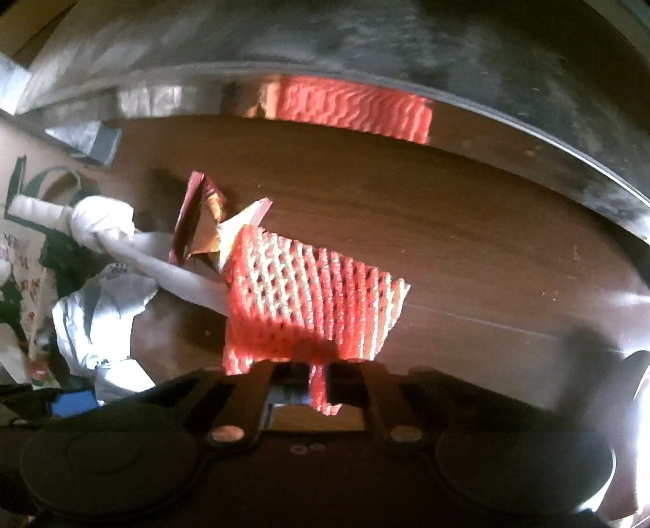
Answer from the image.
Quick one: depth of point <104, 301>? Use cm. Number only.
14.9
So how far is point <104, 301> from point <537, 328>? Use cm. Number only.
28.6
Checking: how far is point <200, 224> from point <378, 300>? Use cm. Number only.
10.3
Not the pixel distance, the real one: how far is point <406, 195> from point <76, 284>? Use cm. Number only.
25.8
